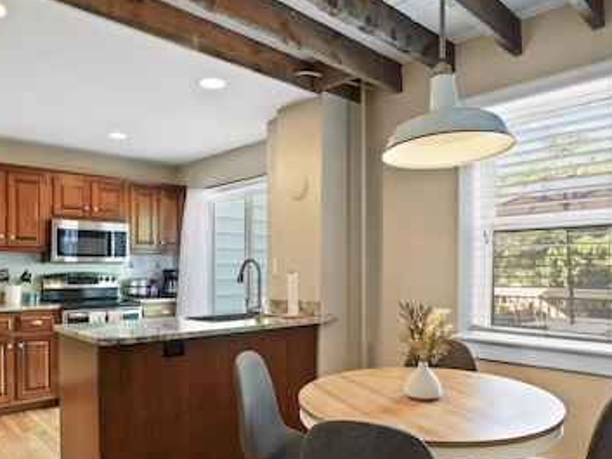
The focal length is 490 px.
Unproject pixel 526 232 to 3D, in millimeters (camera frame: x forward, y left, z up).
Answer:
(2755, -1209, -31)

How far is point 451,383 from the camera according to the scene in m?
2.00

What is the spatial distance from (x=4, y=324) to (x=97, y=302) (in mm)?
902

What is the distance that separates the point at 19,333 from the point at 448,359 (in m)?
3.56

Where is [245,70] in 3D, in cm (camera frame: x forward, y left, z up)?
(296, 37, 93)

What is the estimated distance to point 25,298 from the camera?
15.1 feet

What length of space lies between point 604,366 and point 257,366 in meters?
1.71

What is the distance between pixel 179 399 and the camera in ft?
8.51

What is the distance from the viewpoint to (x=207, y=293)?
213 inches

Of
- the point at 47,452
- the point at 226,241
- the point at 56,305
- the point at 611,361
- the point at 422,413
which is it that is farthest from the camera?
the point at 226,241

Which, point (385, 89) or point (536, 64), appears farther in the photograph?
point (385, 89)

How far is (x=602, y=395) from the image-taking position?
7.93 ft

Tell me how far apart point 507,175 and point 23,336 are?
397cm

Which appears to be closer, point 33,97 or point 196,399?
point 196,399

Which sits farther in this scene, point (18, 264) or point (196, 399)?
point (18, 264)

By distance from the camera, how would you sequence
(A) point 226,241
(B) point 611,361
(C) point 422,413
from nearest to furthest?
(C) point 422,413 → (B) point 611,361 → (A) point 226,241

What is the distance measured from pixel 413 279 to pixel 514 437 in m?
1.83

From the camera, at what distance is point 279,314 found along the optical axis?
3504 mm

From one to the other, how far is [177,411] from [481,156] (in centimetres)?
199

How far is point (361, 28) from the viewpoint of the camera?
2.56 m

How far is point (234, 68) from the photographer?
9.70ft

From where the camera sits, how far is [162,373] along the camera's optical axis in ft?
8.30

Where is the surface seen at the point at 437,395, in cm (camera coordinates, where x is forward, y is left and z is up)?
(176, -48, -61)
